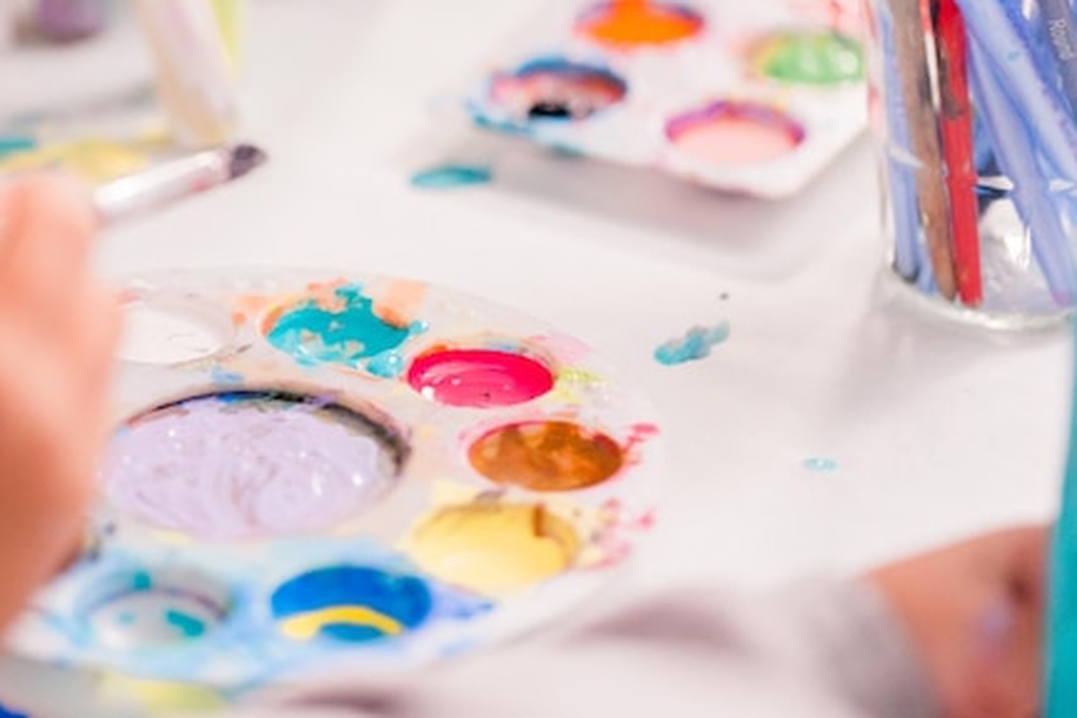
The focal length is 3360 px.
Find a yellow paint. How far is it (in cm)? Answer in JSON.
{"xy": [492, 547], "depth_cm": 81.4}
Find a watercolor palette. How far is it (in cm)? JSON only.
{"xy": [342, 484], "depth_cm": 84.3}
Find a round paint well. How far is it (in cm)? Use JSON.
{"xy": [250, 464], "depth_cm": 85.1}
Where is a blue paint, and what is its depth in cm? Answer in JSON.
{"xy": [352, 602], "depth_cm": 80.5}
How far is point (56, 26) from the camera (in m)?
1.106
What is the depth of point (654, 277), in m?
0.949
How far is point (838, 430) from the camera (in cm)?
87.0
